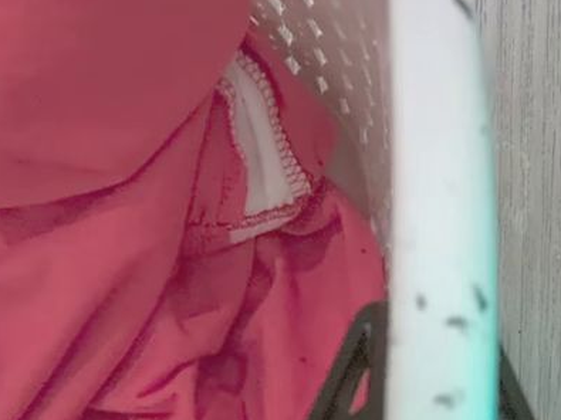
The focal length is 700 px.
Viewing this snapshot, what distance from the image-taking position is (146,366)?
19.0 cm

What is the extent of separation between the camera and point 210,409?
19.1 centimetres

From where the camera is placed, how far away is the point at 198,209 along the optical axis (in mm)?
189

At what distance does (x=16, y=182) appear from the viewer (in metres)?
0.169

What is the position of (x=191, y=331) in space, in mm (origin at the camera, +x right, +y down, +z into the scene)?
(-22, 32, 191)

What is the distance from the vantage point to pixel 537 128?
8.72 inches

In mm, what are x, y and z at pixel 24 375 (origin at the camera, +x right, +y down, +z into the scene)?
(-60, 40, 185)

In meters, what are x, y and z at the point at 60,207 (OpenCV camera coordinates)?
(-0.051, 0.000, 0.181)

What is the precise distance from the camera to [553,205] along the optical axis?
0.219 metres

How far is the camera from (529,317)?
0.220 meters

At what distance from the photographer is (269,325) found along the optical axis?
0.645 feet

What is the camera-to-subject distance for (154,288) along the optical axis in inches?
7.16
